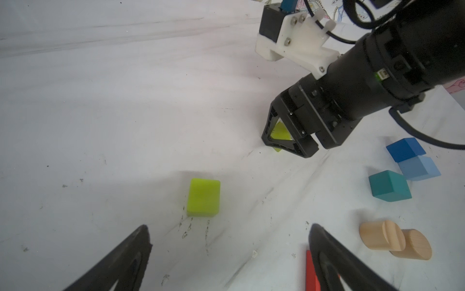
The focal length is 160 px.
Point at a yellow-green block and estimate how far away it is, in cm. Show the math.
Location: (204, 191)
Opposite edges: (188, 196), (219, 199)
Span in pixels = sqrt((219 - 188)^2 + (199 - 196)^2) = 31 px
True span: about 2.9 cm
Distance = focal length * true span / span in pixels = 160 * 2.9 / 31 = 15.0 cm
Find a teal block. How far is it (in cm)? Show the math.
Location: (388, 183)
Opposite edges: (386, 170), (393, 201)
Span in pixels = sqrt((393 - 386)^2 + (201 - 170)^2) = 32 px
True span: about 4.3 cm
Distance = focal length * true span / span in pixels = 160 * 4.3 / 32 = 21.5 cm
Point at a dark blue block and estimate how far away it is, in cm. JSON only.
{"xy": [406, 149], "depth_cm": 27.6}
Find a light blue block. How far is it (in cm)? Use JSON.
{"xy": [419, 169], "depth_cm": 26.1}
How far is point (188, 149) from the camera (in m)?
0.207
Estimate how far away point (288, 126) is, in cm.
16.7
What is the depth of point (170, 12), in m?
0.330
